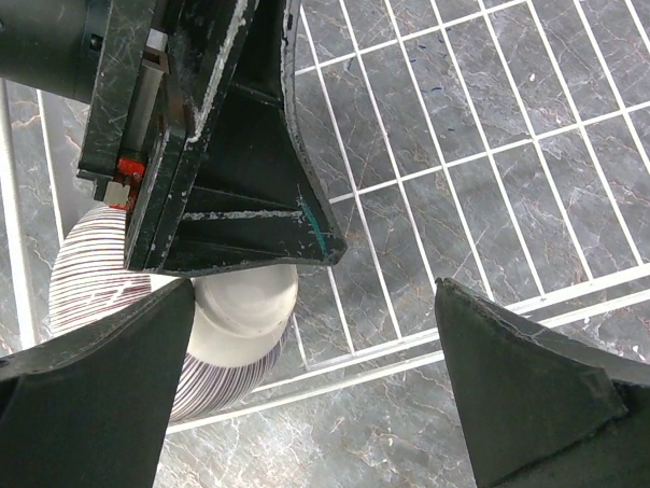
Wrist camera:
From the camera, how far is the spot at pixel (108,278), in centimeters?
15.5 cm.
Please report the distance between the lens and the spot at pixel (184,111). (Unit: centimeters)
10.9 cm.
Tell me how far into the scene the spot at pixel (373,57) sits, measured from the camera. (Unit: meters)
0.300 m.
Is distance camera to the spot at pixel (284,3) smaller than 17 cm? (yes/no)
Yes.
